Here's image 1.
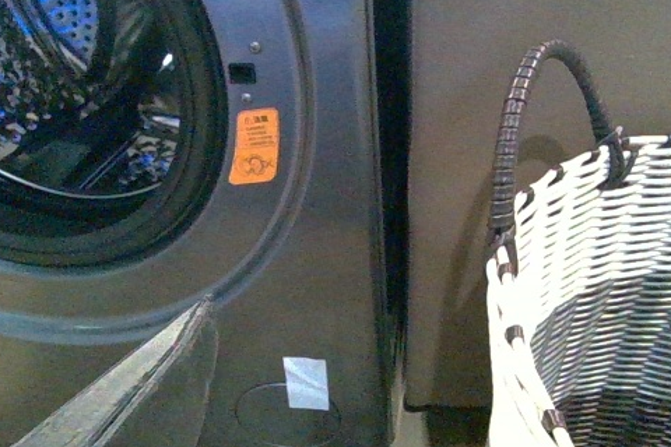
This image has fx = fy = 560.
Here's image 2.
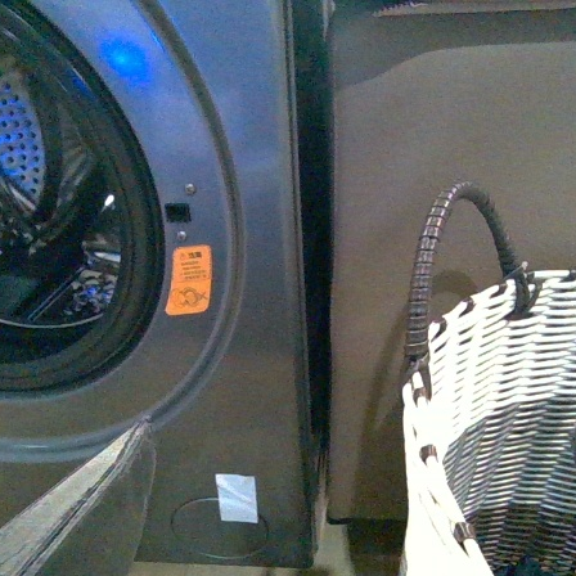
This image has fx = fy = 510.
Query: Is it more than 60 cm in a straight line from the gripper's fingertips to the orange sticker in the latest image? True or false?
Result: False
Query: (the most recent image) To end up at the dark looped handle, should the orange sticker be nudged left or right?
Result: right
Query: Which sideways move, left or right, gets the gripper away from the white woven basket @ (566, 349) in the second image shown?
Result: left
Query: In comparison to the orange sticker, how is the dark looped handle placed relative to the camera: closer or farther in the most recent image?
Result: closer
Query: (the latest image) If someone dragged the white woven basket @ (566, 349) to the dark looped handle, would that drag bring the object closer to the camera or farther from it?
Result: closer
